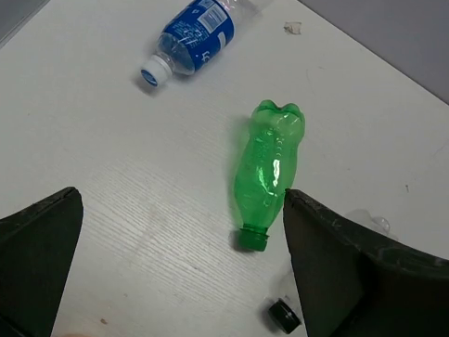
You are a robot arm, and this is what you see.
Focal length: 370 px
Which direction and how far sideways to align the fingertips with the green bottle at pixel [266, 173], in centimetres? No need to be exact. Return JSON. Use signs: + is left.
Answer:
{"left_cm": -8}
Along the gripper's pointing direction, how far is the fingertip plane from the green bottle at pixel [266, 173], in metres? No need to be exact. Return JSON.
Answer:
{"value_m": 0.14}
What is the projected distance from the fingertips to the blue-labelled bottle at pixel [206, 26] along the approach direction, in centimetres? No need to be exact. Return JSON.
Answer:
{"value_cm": 28}
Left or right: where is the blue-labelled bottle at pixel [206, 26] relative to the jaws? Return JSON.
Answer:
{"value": "right"}
